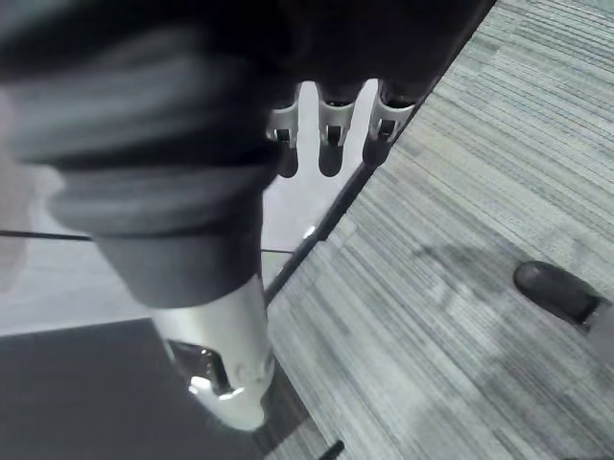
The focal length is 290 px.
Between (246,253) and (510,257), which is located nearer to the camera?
(246,253)

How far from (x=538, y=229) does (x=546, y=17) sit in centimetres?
42.1

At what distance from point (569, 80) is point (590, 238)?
294 mm

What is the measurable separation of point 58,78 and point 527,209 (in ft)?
2.273

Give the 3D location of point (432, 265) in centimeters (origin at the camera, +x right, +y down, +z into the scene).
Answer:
(29.6, 5.6, 64.0)

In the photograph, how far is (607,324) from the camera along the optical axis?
465mm

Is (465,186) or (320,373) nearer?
(465,186)

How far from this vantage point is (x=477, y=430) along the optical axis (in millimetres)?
562

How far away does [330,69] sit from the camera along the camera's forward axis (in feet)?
0.202

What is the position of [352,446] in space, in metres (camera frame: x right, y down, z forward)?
(0.134, 0.509, 0.713)

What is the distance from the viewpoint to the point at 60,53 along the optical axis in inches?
1.32

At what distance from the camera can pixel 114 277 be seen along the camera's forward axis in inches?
18.83

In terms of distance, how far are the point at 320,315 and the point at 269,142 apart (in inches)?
30.99

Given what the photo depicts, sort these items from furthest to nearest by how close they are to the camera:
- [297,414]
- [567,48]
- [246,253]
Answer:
1. [297,414]
2. [567,48]
3. [246,253]

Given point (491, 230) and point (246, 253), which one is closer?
point (246, 253)

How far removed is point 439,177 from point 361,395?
55.0 centimetres

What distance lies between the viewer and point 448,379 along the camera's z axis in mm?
600

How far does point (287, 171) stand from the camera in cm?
15.8

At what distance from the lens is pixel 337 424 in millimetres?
744

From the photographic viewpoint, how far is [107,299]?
0.497 metres

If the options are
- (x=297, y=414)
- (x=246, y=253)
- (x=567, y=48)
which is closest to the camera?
(x=246, y=253)

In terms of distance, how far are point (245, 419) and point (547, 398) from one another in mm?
662

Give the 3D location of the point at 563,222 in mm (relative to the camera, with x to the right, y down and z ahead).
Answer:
(476, -32, 514)
